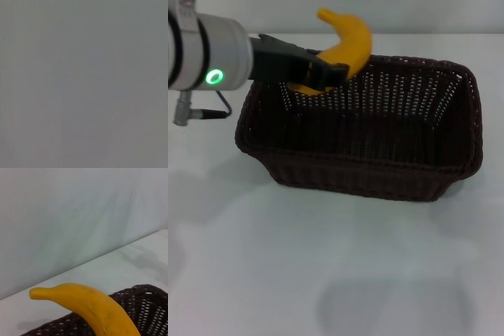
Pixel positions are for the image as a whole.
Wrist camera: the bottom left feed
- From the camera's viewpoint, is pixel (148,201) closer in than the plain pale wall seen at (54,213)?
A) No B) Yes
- A
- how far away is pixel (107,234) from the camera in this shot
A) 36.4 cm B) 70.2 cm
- B
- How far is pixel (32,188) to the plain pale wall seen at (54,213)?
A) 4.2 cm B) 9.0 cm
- B
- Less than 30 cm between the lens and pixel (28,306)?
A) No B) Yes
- A
